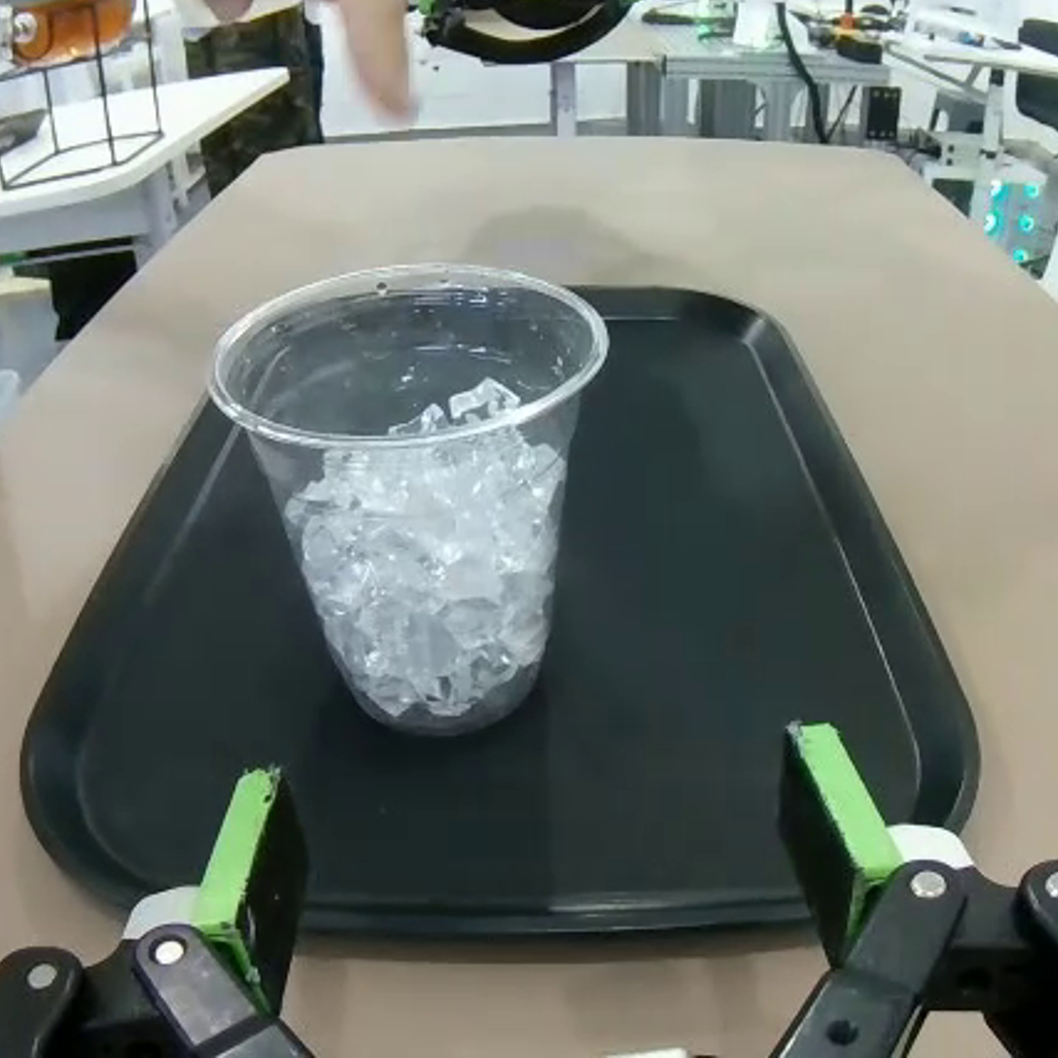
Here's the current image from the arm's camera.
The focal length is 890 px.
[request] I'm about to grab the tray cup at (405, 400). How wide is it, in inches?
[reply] 2.8 in.
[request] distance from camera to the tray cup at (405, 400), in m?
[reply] 0.232 m.
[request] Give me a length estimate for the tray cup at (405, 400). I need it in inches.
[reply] 4.4 in.
